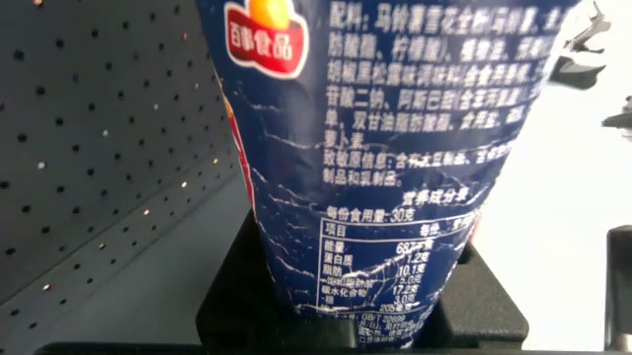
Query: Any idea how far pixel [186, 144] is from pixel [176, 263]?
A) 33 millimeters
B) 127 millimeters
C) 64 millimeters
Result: B
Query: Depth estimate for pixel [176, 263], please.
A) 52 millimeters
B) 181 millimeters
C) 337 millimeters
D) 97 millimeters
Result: C
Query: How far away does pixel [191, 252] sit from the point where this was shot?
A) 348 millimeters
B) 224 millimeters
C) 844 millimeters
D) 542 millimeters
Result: A
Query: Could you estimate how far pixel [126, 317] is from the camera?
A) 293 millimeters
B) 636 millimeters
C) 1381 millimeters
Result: A
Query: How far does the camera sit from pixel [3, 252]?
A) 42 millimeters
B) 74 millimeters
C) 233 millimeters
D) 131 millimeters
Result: C
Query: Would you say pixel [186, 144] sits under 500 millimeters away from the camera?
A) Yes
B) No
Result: A
